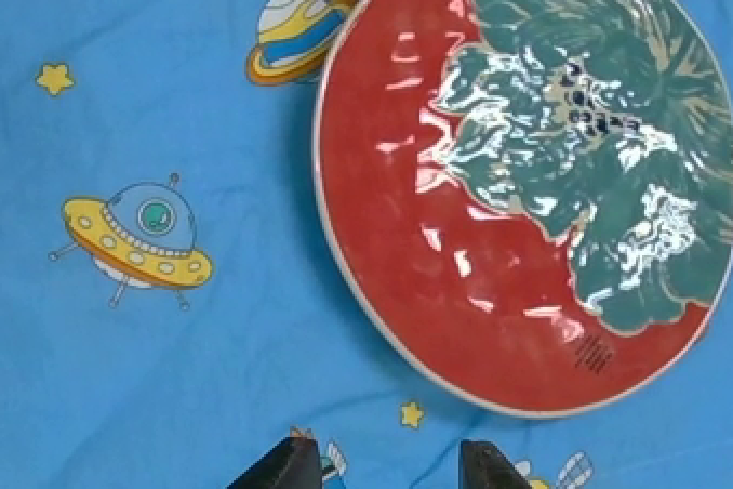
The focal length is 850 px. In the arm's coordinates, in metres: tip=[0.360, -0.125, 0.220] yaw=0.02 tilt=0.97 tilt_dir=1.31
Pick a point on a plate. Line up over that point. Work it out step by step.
Plate: at (528, 187)
Where the gripper would land: (212, 416)
Offset right in the image ≈ 0.138 m
Offset up in the image ≈ 0.101 m
Image right, in the arm's axes = (cos(yaw), sin(yaw)) = (cos(0.02), sin(0.02)) = (1.000, 0.020)
Image up, in the arm's axes = (-sin(yaw), cos(yaw)) = (-0.020, 1.000)
Move = offset right × image right + offset up × image up = 0.138 × (1.000, 0.020) + 0.101 × (-0.020, 1.000) = (0.136, 0.104) m
New position = tip + move = (0.360, -0.125) + (0.136, 0.104) = (0.496, -0.021) m
Distance to move = √(0.136² + 0.104²) = 0.171 m
Already lined up (within 0.02 m)? 0.171 ≥ 0.02, so no
